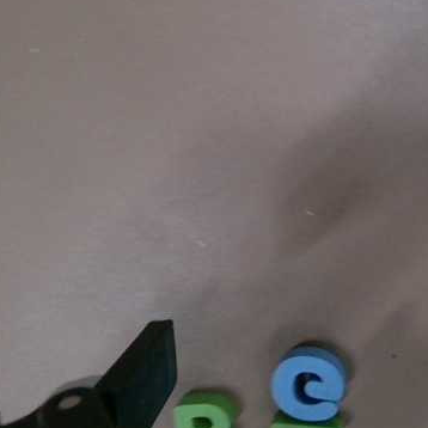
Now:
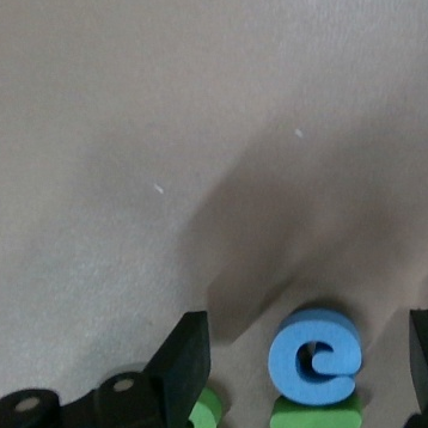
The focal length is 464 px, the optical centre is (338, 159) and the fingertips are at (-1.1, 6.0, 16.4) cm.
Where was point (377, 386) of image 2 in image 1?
[356, 412]
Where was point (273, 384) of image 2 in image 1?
[273, 400]
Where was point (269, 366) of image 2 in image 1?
[272, 386]
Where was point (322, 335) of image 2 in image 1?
[314, 368]
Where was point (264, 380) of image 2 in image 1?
[268, 396]
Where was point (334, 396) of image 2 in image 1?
[320, 415]
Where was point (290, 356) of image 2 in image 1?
[289, 380]
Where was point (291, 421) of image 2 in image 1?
out of view
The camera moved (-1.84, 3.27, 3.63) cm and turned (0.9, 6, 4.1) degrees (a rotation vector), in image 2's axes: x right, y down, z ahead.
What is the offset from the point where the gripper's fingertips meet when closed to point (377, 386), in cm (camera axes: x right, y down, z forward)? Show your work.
In image 1: (356, 412)
Lens distortion: small
Corrected for the turn = (356, 412) rotated by (-0.9, -6, -4.1) degrees = (326, 421)
Parallax in x = 326 − 377 = -51 px
Pixels from centre = 326 − 338 = -12 px
Depth = (focal length × move right − pixels from centre × move ahead) / parallax = (464 × (-1.84) − (-12) × 3.63) / (-51) = (-853.76 − (-43.56)) / (-51) = -810.2 / (-51) = 15.9 cm
Right of the camera = (x − centre x) × depth / focal length = (377 − 338) × 15.9 / 464 = 1.3 cm
Down from the camera = (y − centre y) × depth / focal length = (386 − 159) × 15.9 / 464 = 7.8 cm
From the fingertips = (right, down, depth) − fingertips = (1.3, 7.8, 15.9) − (-1.1, 6.0, 16.4) = (2.4, 1.8, -0.5) cm
Would the fingertips close on that exact spot? no
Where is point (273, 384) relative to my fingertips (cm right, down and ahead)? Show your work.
In image 1: (273, 400)
Lens distortion: small
Corrected for the turn = (273, 400) rotated by (-0.9, -6, -4.1) degrees = (240, 420)
Parallax in y = 420 − 384 = 36 px
Pixels from centre = 420 − 159 = 261 px
Depth = (focal length × move down − pixels from centre × move ahead) / parallax = (464 × 3.27 − 261 × 3.63) / 36 = (1517.28 − 947.43) / 36 = 569.85 / 36 = 15.8 cm
Right of the camera = (x − centre x) × depth / focal length = (273 − 338) × 15.8 / 464 = -2.2 cm
Down from the camera = (y − centre y) × depth / focal length = (384 − 159) × 15.8 / 464 = 7.7 cm
From the fingertips = (right, down, depth) − fingertips = (-2.2, 7.7, 15.8) − (-1.1, 6.0, 16.4) = (-1.1, 1.7, -0.6) cm
Would the fingertips close on that exact spot? maybe
